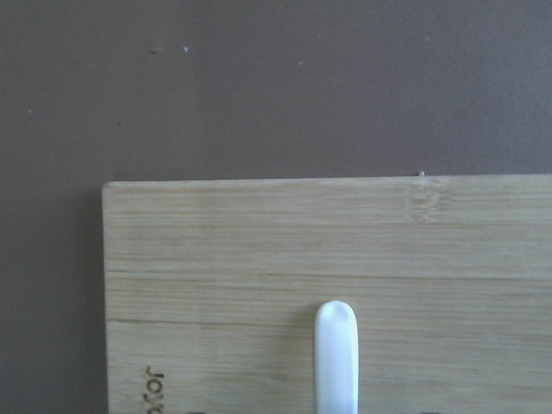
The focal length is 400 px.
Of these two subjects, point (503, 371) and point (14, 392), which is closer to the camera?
point (503, 371)

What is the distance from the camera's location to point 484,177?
16.0cm

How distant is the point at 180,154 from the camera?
0.193 metres

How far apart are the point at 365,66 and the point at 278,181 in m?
0.066

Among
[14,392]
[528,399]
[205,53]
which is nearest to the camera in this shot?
[528,399]

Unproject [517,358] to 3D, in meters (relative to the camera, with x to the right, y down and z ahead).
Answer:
(0.097, 0.062, 0.160)

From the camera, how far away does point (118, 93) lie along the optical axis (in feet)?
0.645

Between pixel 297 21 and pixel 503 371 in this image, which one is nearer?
pixel 503 371

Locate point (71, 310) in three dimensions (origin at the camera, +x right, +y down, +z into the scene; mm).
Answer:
(-106, 54, 206)

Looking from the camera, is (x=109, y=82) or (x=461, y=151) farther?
(x=109, y=82)

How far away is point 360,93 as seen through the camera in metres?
0.180

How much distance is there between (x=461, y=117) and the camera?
17.5 cm

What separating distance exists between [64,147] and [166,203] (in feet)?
0.230

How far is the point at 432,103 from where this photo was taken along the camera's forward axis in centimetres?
17.6

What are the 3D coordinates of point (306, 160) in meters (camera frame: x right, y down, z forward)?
(0.014, -0.021, 0.185)

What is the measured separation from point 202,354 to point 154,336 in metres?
0.023

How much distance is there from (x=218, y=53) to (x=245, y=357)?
0.458 ft

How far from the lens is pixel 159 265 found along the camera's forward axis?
0.178 meters

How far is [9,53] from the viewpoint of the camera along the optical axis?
0.204 m

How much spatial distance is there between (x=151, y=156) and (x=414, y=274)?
133 mm

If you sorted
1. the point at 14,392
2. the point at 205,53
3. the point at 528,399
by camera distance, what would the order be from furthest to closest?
1. the point at 14,392
2. the point at 205,53
3. the point at 528,399

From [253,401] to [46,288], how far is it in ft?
0.401

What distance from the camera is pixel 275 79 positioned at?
18.5 centimetres
